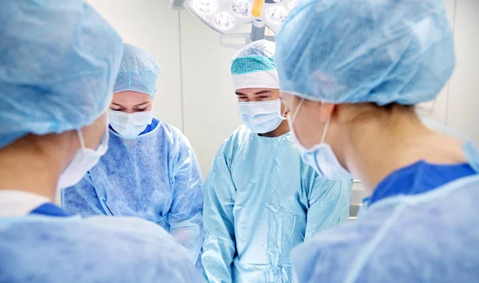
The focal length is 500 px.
the surgeon wearing blue cap at 144,163 distance to camera - 1.9m
the blue scrub cap at 137,72 distance to camera - 1.8m
viewer distance to the spot at 383,116 - 1.2m
farther from viewpoint the spot at 194,172 vs the spot at 424,42 - the spot at 194,172
